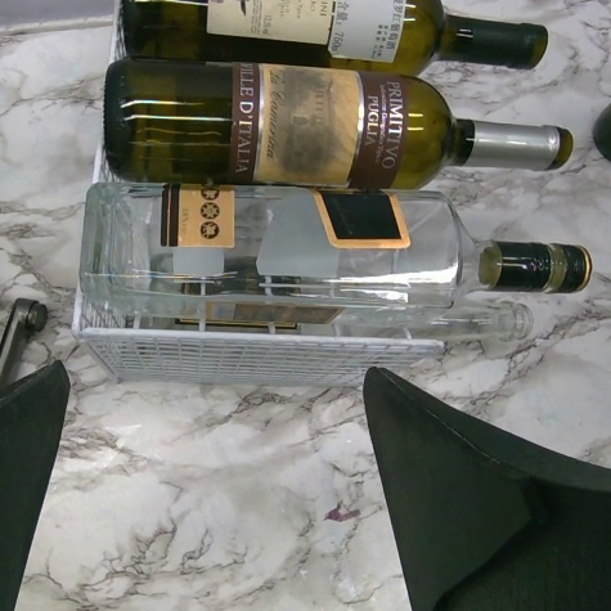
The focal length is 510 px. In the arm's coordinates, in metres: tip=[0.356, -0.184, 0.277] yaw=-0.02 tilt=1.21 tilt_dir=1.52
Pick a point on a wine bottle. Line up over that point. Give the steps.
Wine bottle: pixel (367, 35)
Going straight down, the gripper lands at: (201, 449)
Error right in the picture: about 0.096 m
Error up in the picture: about 0.243 m
Picture right, in the arm's axes = (cos(yaw), sin(yaw)) = (cos(-0.02), sin(-0.02)) = (1.000, -0.020)
Picture up, in the arm's axes = (-sin(yaw), cos(yaw)) = (0.020, 1.000)
Move = error right * picture right + error up * picture up = 0.096 * (1.000, -0.020) + 0.243 * (0.020, 1.000) = (0.101, 0.241) m
Target = tip + move = (0.356, -0.184) + (0.101, 0.241) = (0.457, 0.057) m
Length of the move = sqrt(0.101^2 + 0.241^2) = 0.261 m
Lined up before moving (within 0.02 m)? 0.261 >= 0.02, so no
